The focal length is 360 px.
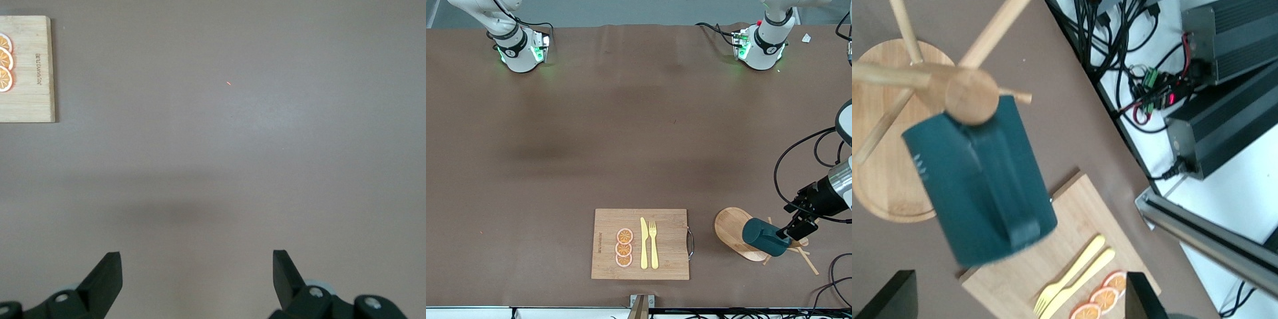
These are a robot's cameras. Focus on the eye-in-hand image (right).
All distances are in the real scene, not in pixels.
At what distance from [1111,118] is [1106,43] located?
117mm

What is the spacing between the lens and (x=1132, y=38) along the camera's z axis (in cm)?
54.0

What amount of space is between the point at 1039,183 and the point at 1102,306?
0.506m

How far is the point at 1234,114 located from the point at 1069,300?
16.33 inches

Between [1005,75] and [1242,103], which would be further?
[1242,103]

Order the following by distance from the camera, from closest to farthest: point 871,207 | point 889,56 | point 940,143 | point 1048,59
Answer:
point 940,143 → point 889,56 → point 871,207 → point 1048,59

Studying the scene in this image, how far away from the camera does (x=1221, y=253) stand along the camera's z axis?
487mm

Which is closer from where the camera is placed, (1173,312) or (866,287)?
(866,287)

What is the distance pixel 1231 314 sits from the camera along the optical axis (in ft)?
2.876

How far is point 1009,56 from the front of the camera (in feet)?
1.475

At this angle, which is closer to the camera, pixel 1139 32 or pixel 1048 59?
pixel 1048 59

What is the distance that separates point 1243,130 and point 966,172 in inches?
23.44

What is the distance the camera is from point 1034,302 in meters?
0.552

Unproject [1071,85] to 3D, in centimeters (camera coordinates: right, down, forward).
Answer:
(0.8, -10.5, 50.3)

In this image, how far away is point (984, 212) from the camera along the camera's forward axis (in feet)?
0.532

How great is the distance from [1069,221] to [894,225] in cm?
24.8

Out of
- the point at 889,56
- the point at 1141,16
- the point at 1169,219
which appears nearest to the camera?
the point at 889,56

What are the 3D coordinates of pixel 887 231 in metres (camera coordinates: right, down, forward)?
(-0.222, 0.091, 0.430)

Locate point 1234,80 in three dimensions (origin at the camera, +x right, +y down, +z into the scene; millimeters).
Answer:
(289, -136, 620)

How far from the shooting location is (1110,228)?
587 mm

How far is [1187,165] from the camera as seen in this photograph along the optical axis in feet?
2.065

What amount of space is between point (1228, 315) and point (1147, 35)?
0.700 meters

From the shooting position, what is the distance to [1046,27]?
46.2 centimetres
